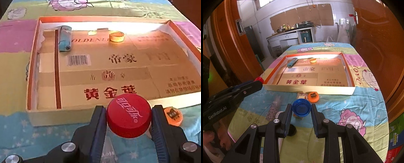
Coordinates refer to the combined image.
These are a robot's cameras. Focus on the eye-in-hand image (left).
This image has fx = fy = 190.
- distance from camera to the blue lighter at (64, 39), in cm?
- 33.1 cm
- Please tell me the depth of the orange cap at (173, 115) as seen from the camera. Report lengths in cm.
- 24.0 cm
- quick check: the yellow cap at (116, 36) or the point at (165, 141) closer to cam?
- the point at (165, 141)
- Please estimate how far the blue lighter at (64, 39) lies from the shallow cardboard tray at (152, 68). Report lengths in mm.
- 164 mm
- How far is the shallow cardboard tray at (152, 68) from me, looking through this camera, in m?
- 0.315 m
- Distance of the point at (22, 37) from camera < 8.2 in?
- nope
